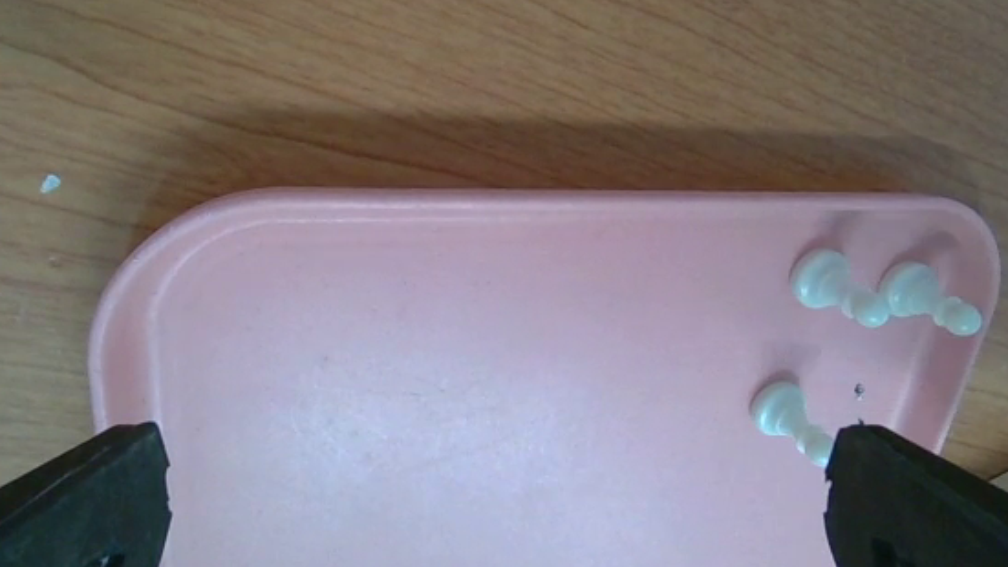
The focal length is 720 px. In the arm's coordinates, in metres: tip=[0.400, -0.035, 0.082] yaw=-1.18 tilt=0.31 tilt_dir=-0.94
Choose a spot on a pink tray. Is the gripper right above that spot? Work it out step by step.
Pink tray: pixel (452, 414)
Spot straight below the gripper: (406, 270)
Gap right in the picture ≈ 0.010 m
Gap up in the picture ≈ -0.040 m
Picture right, in the arm's axes = (cos(yaw), sin(yaw)) = (cos(-1.18), sin(-1.18)) = (0.381, -0.925)
Picture up, in the arm's axes = (-sin(yaw), cos(yaw)) = (0.925, 0.381)
Move = gap right × picture right + gap up × picture up = 0.010 × (0.381, -0.925) + (-0.040) × (0.925, 0.381) = (-0.033, -0.024) m
New position = tip + move = (0.400, -0.035) + (-0.033, -0.024) = (0.367, -0.059) m
Length of the move = √((-0.033)² + (-0.024)²) = 0.041 m
Lined up (within 0.02 m)? 0.041 ≥ 0.02, so no
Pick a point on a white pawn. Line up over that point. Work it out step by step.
White pawn: pixel (822, 282)
Spot straight below the gripper: (406, 270)
Gap right in the picture ≈ 0.105 m
Gap up in the picture ≈ -0.016 m
Picture right, in the arm's axes = (cos(yaw), sin(yaw)) = (cos(-1.18), sin(-1.18)) = (0.381, -0.925)
Picture up, in the arm's axes = (-sin(yaw), cos(yaw)) = (0.925, 0.381)
Move = gap right × picture right + gap up × picture up = 0.105 × (0.381, -0.925) + (-0.016) × (0.925, 0.381) = (0.025, -0.103) m
New position = tip + move = (0.400, -0.035) + (0.025, -0.103) = (0.425, -0.138) m
Length of the move = √(0.025² + (-0.103)²) = 0.106 m
Lined up before the move (within 0.02 m)? 0.106 ≥ 0.02, so no
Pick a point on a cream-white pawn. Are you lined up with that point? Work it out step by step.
Cream-white pawn: pixel (778, 408)
Spot straight below the gripper: (406, 270)
Gap right in the picture ≈ 0.099 m
Gap up in the picture ≈ -0.054 m
Picture right, in the arm's axes = (cos(yaw), sin(yaw)) = (cos(-1.18), sin(-1.18)) = (0.381, -0.925)
Picture up, in the arm's axes = (-sin(yaw), cos(yaw)) = (0.925, 0.381)
Move = gap right × picture right + gap up × picture up = 0.099 × (0.381, -0.925) + (-0.054) × (0.925, 0.381) = (-0.012, -0.112) m
New position = tip + move = (0.400, -0.035) + (-0.012, -0.112) = (0.388, -0.147) m
Length of the move = √((-0.012)² + (-0.112)²) = 0.113 m
Lined up (within 0.02 m)? 0.113 ≥ 0.02, so no
